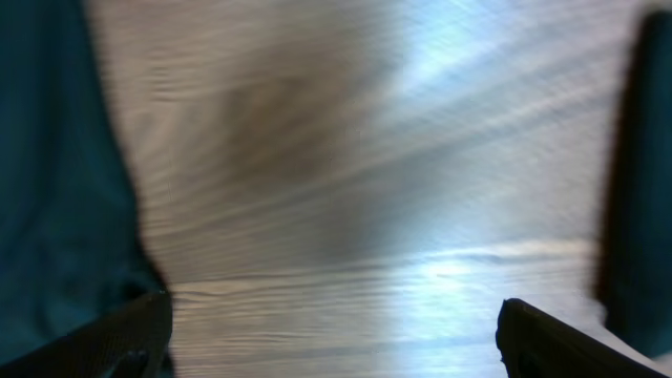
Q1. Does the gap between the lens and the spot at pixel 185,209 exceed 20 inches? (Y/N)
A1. N.

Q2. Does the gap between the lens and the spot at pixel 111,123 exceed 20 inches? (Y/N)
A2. N.

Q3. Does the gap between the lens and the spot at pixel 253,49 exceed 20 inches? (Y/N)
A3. N.

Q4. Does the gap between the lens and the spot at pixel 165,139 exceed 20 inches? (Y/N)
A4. N.

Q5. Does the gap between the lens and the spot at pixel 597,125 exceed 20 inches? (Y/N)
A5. N.

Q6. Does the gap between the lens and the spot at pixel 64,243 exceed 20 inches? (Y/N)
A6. N.

